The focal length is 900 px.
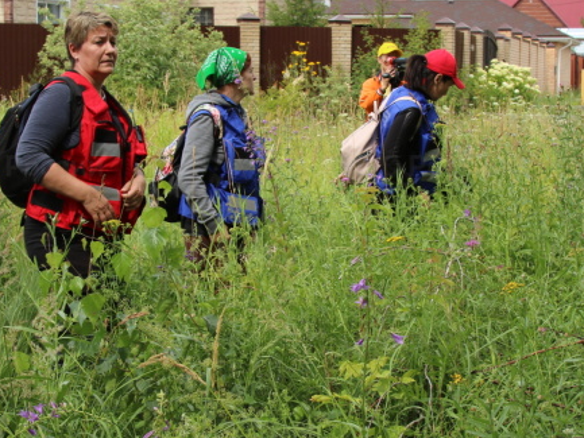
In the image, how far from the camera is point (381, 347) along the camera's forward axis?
342 cm

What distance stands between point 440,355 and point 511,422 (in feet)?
2.26

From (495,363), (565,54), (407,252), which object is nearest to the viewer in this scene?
(495,363)

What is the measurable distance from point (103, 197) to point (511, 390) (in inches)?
73.0

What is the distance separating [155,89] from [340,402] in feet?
32.6

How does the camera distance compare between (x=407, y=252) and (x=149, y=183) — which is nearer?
(x=407, y=252)

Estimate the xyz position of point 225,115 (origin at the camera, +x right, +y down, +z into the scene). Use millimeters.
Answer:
(-343, -538, 4637)

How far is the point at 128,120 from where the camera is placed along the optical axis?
4.12 meters

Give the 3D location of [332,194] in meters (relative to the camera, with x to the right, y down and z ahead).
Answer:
(0.28, -0.17, 6.36)

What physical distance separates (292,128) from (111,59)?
6111 millimetres

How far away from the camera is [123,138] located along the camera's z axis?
4002 millimetres

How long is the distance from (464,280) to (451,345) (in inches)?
21.9

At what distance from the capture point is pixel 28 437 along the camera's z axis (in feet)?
8.80

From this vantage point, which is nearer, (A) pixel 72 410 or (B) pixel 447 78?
(A) pixel 72 410

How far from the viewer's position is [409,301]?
364cm

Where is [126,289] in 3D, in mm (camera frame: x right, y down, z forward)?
(-654, 276, 3528)

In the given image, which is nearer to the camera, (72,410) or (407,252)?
(72,410)

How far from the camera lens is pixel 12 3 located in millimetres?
21731

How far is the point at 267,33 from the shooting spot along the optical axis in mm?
19730

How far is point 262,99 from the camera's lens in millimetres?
14784

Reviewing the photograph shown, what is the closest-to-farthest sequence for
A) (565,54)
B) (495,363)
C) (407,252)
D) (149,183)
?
(495,363) < (407,252) < (149,183) < (565,54)

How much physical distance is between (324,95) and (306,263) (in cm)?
1079

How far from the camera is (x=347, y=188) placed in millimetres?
5667
